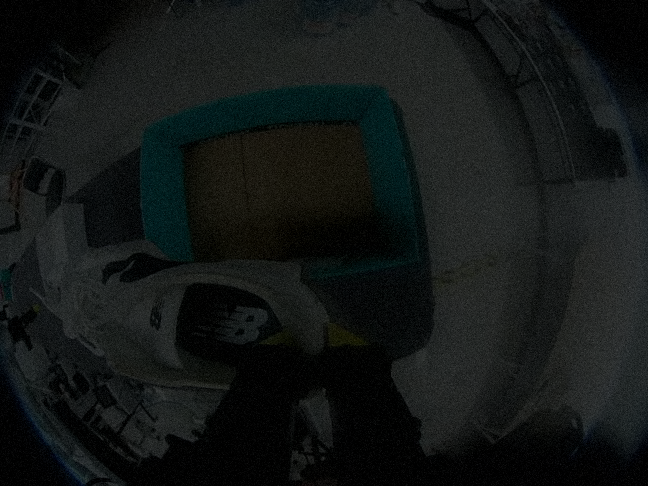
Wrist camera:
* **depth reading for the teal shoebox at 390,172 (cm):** 32.4
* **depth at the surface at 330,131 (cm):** 39.9
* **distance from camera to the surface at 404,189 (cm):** 29.2
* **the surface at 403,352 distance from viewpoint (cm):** 49.6
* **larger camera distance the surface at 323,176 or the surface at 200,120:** surface at 323,176
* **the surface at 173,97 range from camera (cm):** 78.5
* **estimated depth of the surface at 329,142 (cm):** 40.2
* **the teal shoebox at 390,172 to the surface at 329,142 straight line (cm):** 15.3
